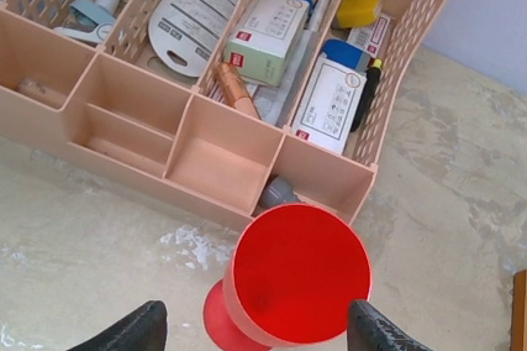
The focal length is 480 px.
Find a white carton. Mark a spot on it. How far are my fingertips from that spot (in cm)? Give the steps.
Where the fingertips would meet: at (256, 311), depth ≈ 14.8 cm
White carton: at (330, 101), depth ≈ 47.2 cm
Ahead = object depth − fingertip depth = 47.2 − 14.8 = 32.4 cm
Right of the fingertips ≈ 5.5 cm
Down from the fingertips ≈ -15.1 cm
Straight-line distance = √(ahead² + right² + down²) = √(32.4² + 5.5² + (-15.1)²) = 36.2 cm
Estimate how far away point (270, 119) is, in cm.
47.2
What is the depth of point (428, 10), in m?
0.437
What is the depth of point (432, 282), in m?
0.482
